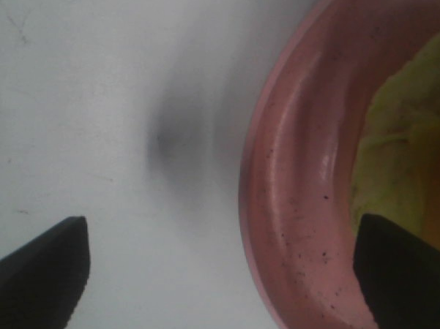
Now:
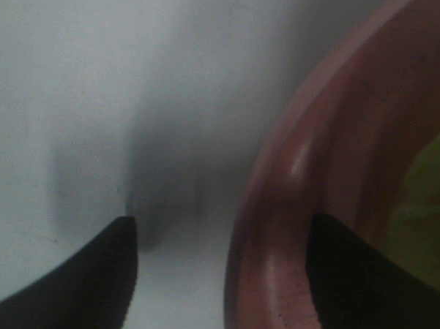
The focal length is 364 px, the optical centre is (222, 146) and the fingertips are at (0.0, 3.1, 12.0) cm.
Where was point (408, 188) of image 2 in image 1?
[369, 122]
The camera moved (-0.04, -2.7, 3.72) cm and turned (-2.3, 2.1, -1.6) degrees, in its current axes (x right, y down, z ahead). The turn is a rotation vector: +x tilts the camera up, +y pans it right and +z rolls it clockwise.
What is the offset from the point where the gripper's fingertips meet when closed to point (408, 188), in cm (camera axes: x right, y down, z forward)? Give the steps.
In image 1: (369, 122)
Lens distortion: small
With the camera's turn undone = (369, 122) rotated by (2.3, -2.1, 1.6) degrees = (355, 112)
Disparity in y = 112 - 188 = -76 px
Pixels from centre = 112 - 146 = -34 px
Depth = (focal length * move down - pixels from centre * move ahead) / disparity = (364 * (-2.7) - (-34) * 3.72) / (-76) = (-982.8 - (-126.48)) / (-76) = -856.32 / (-76) = 11.3 cm
Right of the camera = (x - centre x) * depth / focal length = (408 - 222) * 11.3 / 364 = 5.8 cm
Down from the camera = (y - centre y) * depth / focal length = (188 - 146) * 11.3 / 364 = 1.3 cm
From the fingertips = (right, down, depth) - fingertips = (5.8, 1.3, 11.3) - (0.0, 3.1, 12.0) = (5.8, -1.8, -0.7) cm
Would closing now pinch that exact spot? no
